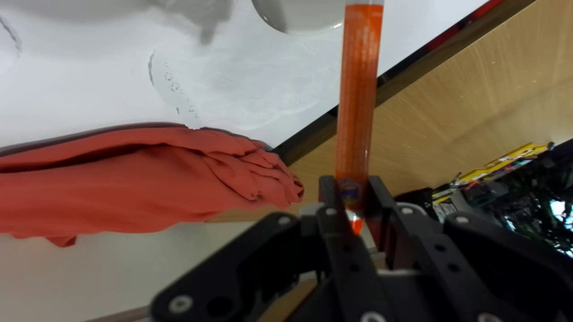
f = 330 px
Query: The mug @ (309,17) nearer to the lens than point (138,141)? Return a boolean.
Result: true
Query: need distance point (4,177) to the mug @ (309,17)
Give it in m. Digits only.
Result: 0.355
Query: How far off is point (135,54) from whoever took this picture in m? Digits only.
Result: 0.313
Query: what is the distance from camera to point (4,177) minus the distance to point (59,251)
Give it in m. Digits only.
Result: -0.210
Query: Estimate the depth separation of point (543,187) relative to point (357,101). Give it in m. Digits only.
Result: 3.744
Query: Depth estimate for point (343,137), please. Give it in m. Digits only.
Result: 0.153
